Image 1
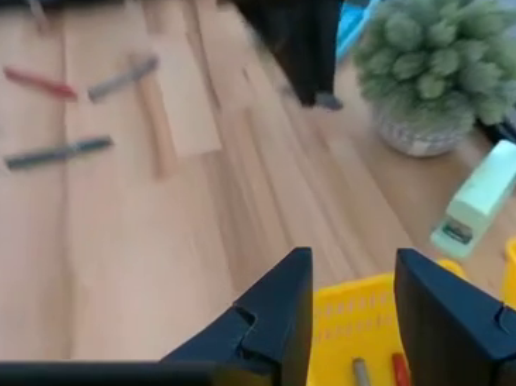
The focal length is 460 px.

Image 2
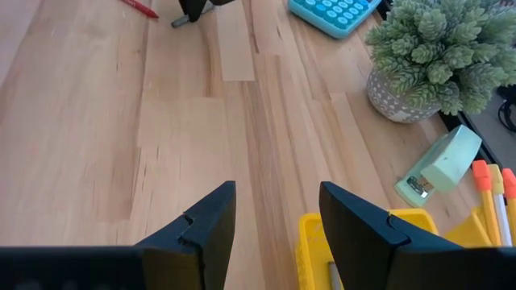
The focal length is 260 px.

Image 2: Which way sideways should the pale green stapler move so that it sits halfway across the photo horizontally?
Left

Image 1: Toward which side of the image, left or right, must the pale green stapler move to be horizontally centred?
Left

